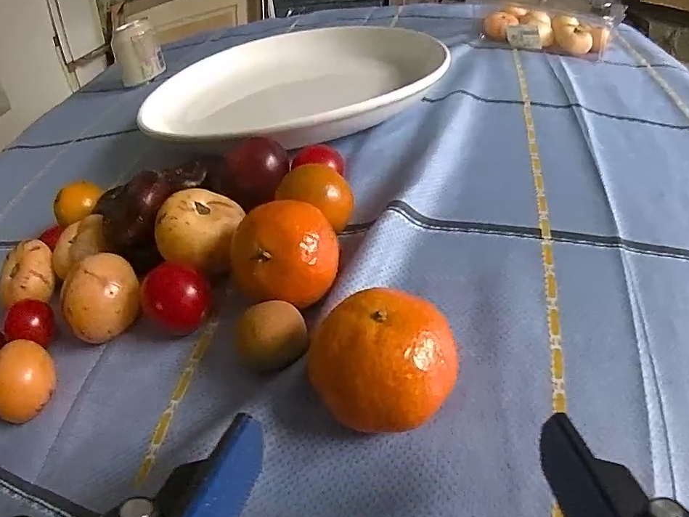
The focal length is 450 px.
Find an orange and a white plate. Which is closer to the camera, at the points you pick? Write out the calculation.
Orange: at (384, 356), depth ≈ 12.9 cm
White plate: at (299, 88), depth ≈ 36.1 cm
Compare the depths: 12.9 < 36.1
Answer: orange
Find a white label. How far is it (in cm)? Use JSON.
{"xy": [521, 35], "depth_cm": 42.4}
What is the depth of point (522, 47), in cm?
43.2
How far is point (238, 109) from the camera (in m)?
0.343
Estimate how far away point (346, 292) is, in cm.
18.9
